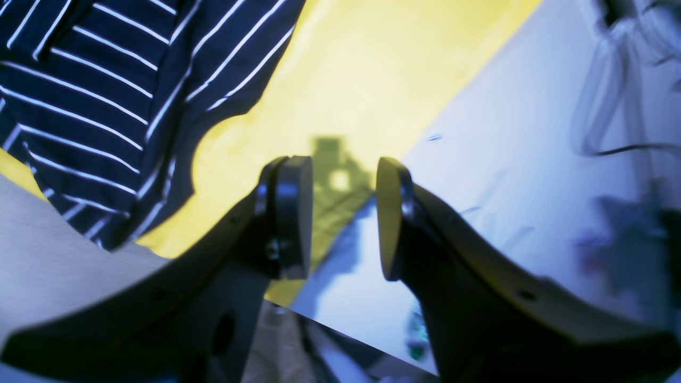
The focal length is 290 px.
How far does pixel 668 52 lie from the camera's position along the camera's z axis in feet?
1.60

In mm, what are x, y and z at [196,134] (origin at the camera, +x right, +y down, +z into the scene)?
(-162, -64, 326)

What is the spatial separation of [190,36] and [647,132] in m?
0.79

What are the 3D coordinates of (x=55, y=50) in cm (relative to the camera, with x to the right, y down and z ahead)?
(-26.0, -12.8, 26.0)

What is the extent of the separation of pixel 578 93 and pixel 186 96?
1.875ft

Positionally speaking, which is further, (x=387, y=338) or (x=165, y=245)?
(x=387, y=338)

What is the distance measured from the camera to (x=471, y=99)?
0.41 m

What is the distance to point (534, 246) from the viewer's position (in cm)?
59.2

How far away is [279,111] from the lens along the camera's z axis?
0.34 m

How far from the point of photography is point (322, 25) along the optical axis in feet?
1.05

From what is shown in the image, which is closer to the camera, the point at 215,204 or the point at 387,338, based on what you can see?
the point at 215,204

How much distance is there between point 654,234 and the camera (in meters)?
0.70

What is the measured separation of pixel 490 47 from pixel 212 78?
35.5 cm

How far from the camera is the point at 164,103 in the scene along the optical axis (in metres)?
0.30

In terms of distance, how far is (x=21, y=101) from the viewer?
0.27 m

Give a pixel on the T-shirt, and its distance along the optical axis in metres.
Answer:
(107, 96), 0.285 metres

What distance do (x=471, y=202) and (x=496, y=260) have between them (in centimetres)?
46.2

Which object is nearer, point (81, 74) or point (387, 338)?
point (81, 74)
